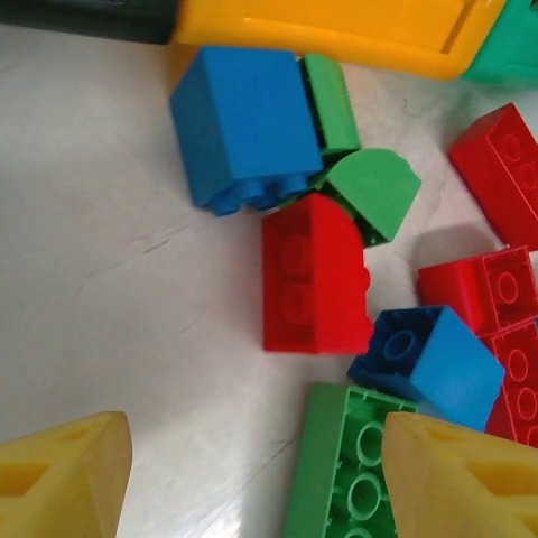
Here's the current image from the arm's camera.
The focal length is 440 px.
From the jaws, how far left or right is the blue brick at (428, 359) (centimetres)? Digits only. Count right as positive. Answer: 5.7
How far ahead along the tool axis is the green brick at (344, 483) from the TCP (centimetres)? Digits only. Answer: 2.4
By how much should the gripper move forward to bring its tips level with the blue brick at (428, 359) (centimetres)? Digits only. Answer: 4.8
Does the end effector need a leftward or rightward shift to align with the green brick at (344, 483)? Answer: right
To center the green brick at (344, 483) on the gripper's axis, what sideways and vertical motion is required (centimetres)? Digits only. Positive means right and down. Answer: 2.7, 4.6
